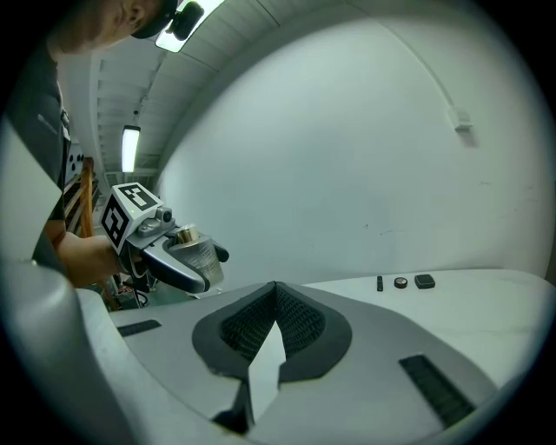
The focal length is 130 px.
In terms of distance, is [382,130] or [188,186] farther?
[188,186]

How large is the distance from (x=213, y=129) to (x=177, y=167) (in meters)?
0.83

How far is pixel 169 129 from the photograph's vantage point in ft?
4.43

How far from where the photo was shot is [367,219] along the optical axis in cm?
45.0

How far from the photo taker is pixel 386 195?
401 mm

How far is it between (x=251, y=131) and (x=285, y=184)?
1.306 ft

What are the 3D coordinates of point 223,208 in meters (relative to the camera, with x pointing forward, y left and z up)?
(0.878, 0.387, 0.089)

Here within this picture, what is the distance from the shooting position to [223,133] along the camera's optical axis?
793mm

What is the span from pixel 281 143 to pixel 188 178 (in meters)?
1.09

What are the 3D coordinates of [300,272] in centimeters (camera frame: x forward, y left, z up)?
(63.3, -10.8, -26.2)

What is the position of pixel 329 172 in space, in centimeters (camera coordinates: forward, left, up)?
(50.1, -20.9, 19.8)

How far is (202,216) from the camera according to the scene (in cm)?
105.8

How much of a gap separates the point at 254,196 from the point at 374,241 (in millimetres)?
615

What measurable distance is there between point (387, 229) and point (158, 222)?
25.32 inches

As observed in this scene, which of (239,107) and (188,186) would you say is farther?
(188,186)

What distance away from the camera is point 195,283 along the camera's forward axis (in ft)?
0.35

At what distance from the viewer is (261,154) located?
25.87 inches

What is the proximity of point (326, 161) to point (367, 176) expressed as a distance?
174 mm

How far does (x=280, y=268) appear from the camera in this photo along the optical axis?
69.5 cm

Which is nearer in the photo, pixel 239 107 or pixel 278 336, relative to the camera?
pixel 278 336

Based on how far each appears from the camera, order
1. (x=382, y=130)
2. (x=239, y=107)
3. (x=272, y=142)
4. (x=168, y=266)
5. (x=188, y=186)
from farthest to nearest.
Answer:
(x=188, y=186), (x=239, y=107), (x=272, y=142), (x=382, y=130), (x=168, y=266)

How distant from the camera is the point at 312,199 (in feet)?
1.82

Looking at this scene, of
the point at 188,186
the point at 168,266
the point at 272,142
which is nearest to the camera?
the point at 168,266
